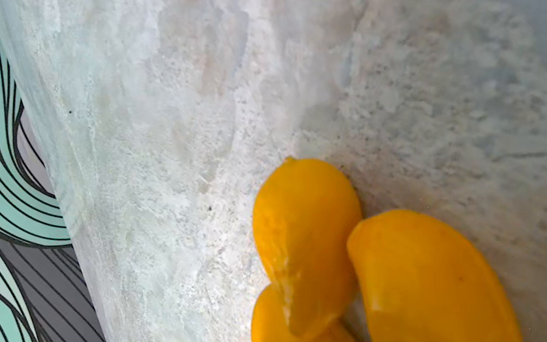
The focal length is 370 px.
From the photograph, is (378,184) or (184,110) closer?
(378,184)

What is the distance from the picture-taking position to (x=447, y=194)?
0.224 feet

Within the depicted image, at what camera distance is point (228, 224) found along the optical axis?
5.58 inches

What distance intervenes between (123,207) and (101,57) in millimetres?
84

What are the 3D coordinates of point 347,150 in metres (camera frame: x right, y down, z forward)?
(0.018, -0.005, 0.086)

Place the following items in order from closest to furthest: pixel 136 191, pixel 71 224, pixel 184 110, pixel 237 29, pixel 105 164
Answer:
pixel 237 29, pixel 184 110, pixel 136 191, pixel 105 164, pixel 71 224

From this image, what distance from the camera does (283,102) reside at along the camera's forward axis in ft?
0.32

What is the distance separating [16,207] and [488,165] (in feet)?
1.55

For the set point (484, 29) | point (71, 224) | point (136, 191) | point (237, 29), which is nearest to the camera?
point (484, 29)

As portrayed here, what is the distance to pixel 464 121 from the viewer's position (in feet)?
0.20

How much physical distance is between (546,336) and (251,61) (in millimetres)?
90

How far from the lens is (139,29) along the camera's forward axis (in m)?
0.15

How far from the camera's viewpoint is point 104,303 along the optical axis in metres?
0.36

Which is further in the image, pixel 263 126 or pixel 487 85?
pixel 263 126

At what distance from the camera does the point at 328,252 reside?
0.08 meters

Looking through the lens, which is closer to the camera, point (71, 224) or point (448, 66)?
point (448, 66)

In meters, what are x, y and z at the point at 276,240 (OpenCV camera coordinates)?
(0.001, 0.014, 0.077)

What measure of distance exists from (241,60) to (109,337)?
379mm

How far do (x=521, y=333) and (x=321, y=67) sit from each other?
66mm

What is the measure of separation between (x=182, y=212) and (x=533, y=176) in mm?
142

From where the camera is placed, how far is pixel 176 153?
0.16 metres

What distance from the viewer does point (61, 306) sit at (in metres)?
0.45

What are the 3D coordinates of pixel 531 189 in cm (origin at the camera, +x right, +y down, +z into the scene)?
(4.3, 0.3, 5.6)
